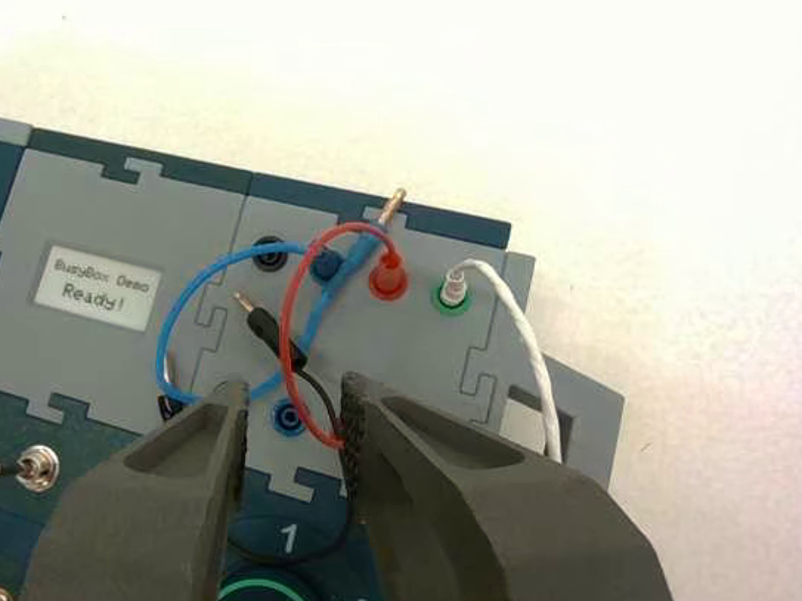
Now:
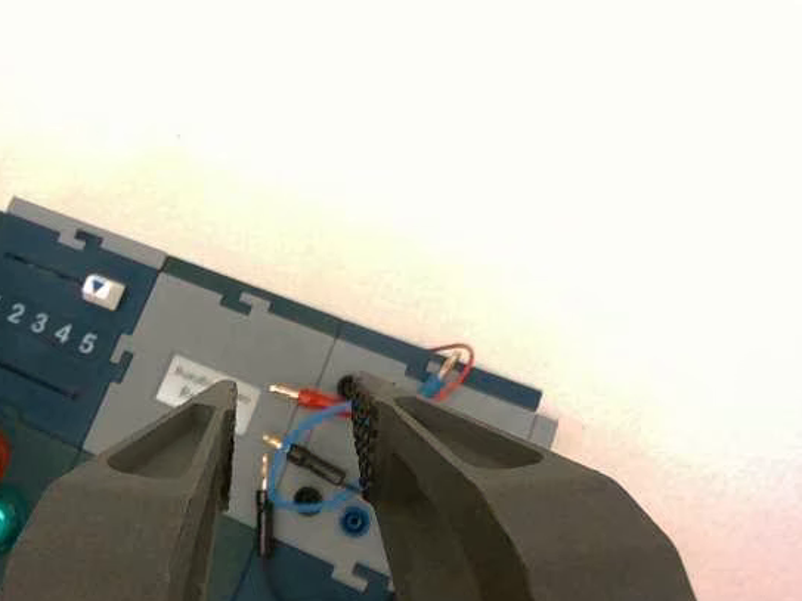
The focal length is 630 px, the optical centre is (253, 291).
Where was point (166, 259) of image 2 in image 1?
[31, 132]
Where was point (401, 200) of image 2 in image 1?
[329, 52]
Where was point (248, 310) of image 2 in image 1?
[136, 178]
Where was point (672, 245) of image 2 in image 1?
[657, 59]
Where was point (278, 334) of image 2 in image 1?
[175, 201]
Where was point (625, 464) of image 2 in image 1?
[627, 323]
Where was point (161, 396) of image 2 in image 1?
[40, 298]
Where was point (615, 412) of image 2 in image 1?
[608, 264]
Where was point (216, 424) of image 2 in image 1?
on the gripper
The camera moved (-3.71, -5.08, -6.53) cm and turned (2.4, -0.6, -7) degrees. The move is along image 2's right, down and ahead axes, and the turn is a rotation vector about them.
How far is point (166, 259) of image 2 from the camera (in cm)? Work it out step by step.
Same point in image 1: (31, 132)
Lens distortion: small
Corrected for the turn = (31, 132) rotated by (-2.4, 0.6, 7) degrees = (60, 135)
Shift in y = 135 - 259 = -124 px
Pixels from centre = 135 - 291 = -156 px
Depth = (focal length · move down - pixels from centre · move ahead) / shift = (630 · (-5.08) - (-156) · (-6.53)) / (-124) = (-3200.4 - 1018.68) / (-124) = -4219.08 / (-124) = 34.0 cm
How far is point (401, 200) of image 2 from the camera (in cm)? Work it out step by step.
Same point in image 1: (329, 52)
Lens distortion: small
Corrected for the turn = (329, 52) rotated by (-2.4, 0.6, 7) degrees = (361, 93)
Shift in y = 93 - 200 = -107 px
Pixels from centre = 93 - 291 = -198 px
Depth = (focal length · move down - pixels from centre · move ahead) / shift = (630 · (-5.08) - (-198) · (-6.53)) / (-107) = (-3200.4 - 1292.94) / (-107) = -4493.34 / (-107) = 42.0 cm
